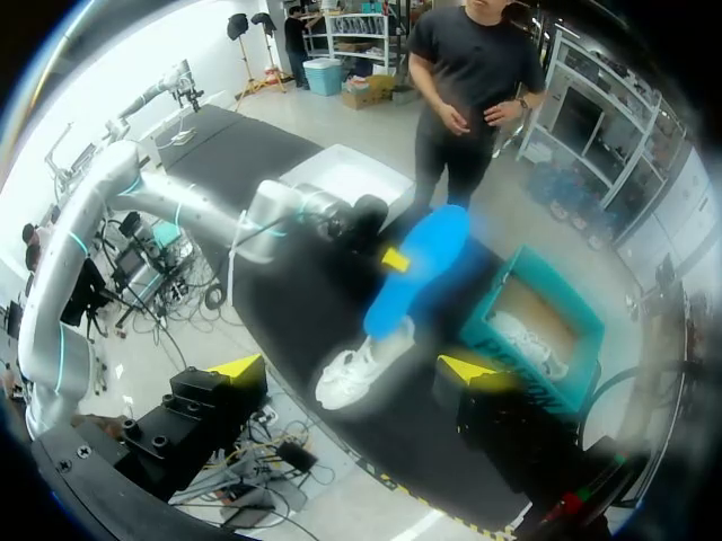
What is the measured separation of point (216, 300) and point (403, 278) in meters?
1.576

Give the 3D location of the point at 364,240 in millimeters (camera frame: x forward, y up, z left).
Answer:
(416, 57, -20)

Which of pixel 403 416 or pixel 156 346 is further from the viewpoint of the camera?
pixel 156 346

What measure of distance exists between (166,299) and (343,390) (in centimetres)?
183.8

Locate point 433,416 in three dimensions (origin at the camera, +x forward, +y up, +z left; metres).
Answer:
(0.493, -0.358, -0.200)

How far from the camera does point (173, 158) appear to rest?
1.193 m

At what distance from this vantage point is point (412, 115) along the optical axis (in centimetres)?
257.0

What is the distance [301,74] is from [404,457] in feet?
16.973

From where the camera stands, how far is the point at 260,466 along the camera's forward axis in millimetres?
881

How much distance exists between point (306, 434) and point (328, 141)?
266.6cm

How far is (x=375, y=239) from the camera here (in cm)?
42.0

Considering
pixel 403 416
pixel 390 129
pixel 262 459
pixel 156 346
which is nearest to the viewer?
pixel 403 416

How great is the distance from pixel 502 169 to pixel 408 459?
265.0 cm

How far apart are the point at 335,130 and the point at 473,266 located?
99.47 inches

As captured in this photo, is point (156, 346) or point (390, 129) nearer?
point (156, 346)

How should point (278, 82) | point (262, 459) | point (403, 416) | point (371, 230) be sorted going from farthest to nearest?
point (278, 82) → point (262, 459) → point (403, 416) → point (371, 230)

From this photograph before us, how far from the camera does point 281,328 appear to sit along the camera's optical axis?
2.046 feet

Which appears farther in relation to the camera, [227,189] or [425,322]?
[227,189]

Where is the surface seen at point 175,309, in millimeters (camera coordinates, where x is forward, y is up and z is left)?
(1491, -288, 1412)

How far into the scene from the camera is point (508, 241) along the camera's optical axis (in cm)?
161.3

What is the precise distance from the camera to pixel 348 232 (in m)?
0.426

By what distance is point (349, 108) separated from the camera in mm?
2734

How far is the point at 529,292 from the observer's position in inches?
23.91
